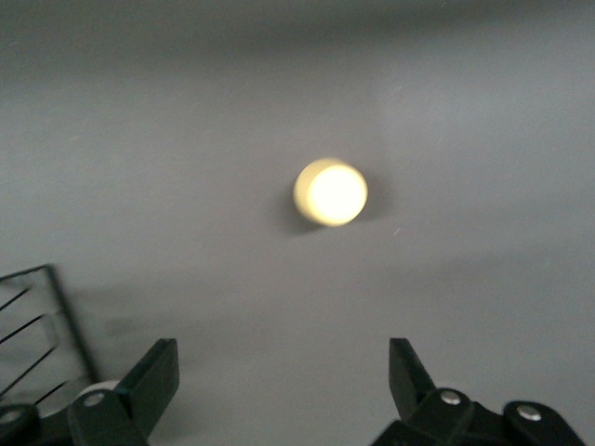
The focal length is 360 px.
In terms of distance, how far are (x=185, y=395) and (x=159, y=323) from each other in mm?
102

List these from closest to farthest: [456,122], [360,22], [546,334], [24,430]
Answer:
1. [24,430]
2. [360,22]
3. [456,122]
4. [546,334]

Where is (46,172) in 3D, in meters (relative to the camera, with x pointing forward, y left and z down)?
(0.405, 0.288, -0.059)

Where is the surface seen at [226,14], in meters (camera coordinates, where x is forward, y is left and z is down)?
(0.398, 0.082, -0.234)

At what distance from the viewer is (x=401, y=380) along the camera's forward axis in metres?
0.129

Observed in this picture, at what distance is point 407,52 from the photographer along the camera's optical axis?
0.422m

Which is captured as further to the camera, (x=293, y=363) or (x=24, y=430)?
(x=293, y=363)

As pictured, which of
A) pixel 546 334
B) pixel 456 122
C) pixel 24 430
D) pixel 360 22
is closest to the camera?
pixel 24 430

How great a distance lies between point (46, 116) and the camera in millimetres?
397

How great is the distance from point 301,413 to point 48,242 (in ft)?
1.248

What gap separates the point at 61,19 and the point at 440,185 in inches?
18.48

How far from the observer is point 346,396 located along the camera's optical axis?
48.0 centimetres

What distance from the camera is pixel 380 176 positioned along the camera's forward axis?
44.1 cm

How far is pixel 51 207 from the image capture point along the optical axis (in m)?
0.411

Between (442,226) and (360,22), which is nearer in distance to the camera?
(360,22)

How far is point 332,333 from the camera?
18.29 inches

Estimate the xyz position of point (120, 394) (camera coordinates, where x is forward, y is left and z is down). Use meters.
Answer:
(0.113, 0.057, 0.054)

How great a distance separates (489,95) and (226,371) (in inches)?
18.80

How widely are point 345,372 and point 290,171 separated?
27.2 centimetres

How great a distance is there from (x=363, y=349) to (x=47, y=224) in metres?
0.415

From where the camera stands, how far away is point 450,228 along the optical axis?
459mm

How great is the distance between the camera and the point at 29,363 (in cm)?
43.4

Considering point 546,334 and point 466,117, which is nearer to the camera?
point 466,117
